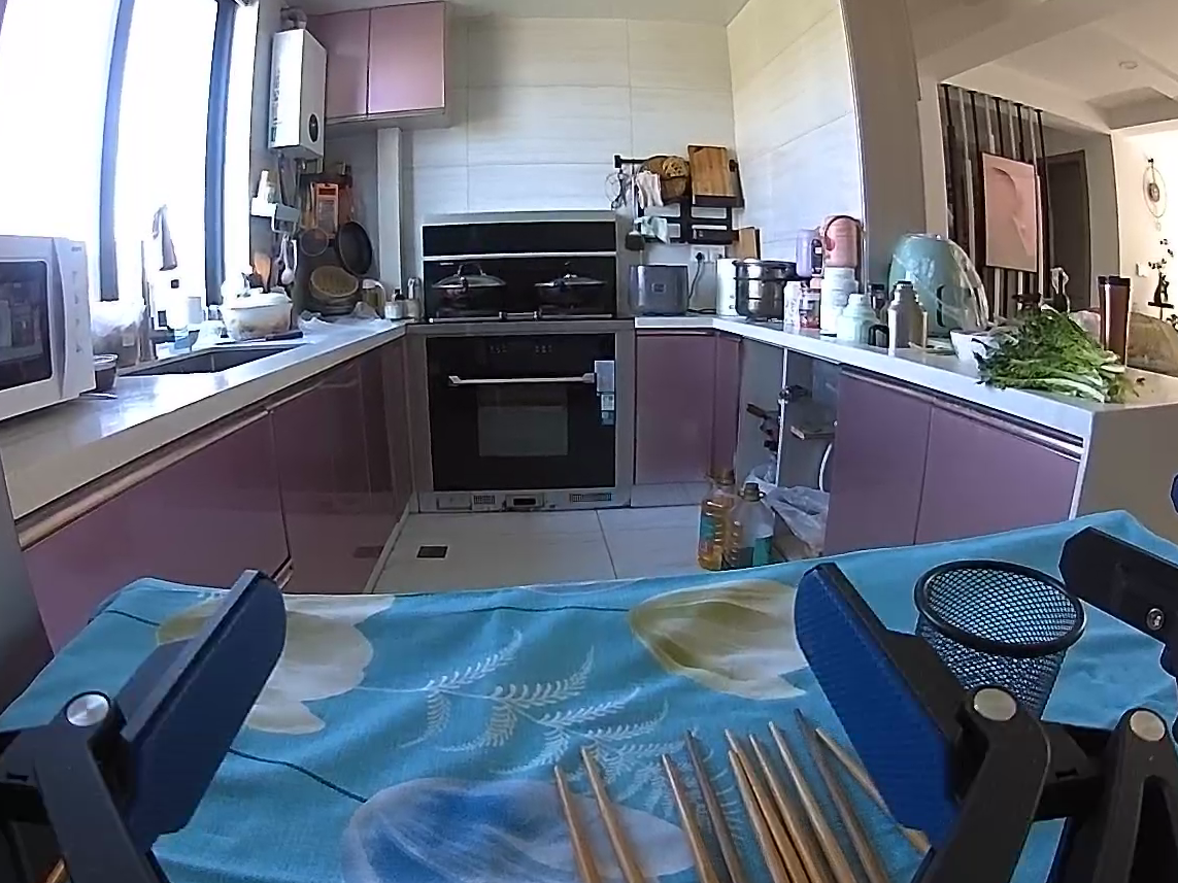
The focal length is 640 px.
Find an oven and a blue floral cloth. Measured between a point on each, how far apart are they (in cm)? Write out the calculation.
Oven: at (523, 413), depth ~ 253.8 cm
Blue floral cloth: at (374, 860), depth ~ 20.6 cm
Gap in the image plane ~ 11.6 cm
Depth gap = 253.8 - 20.6 = 233.2 cm
Total distance = sqrt(gap in the image plane**2 + depth gap**2) = sqrt(11.6**2 + 233.2**2) = 233.5 cm
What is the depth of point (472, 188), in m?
2.90
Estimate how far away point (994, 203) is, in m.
2.94
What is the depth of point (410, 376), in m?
2.48
